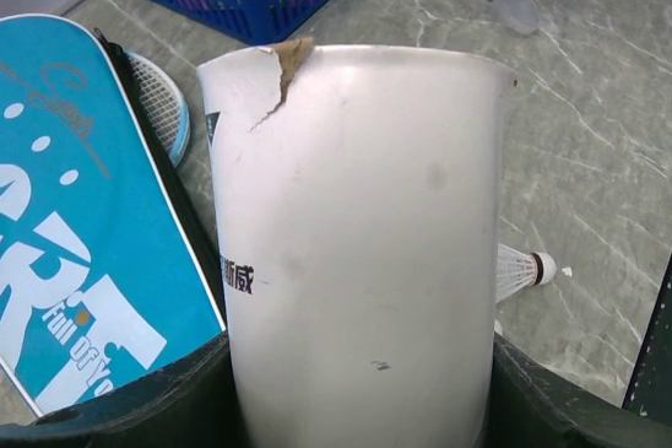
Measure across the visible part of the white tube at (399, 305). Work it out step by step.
Physical size ~ 5.5 cm
Opposite edges: (227, 305), (493, 305)
Size in pixels = 493 - 227 = 266 px
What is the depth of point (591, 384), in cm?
35.6
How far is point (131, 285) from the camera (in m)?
0.34
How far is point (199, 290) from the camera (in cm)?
32.6
